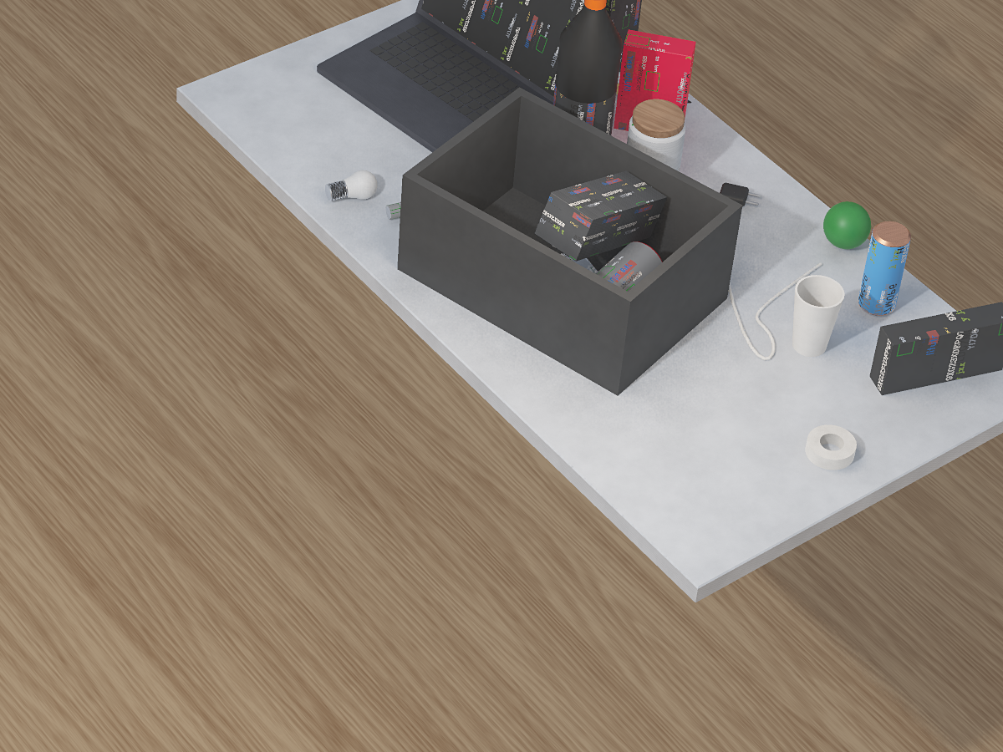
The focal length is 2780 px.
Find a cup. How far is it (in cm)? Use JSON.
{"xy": [815, 313], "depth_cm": 372.5}
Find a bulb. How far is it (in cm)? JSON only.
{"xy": [353, 186], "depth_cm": 393.8}
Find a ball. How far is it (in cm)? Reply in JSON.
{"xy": [847, 225], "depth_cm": 391.2}
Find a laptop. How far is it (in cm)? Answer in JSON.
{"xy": [454, 63], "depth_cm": 419.1}
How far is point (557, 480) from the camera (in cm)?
465.9
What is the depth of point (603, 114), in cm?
393.4
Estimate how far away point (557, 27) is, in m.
4.11
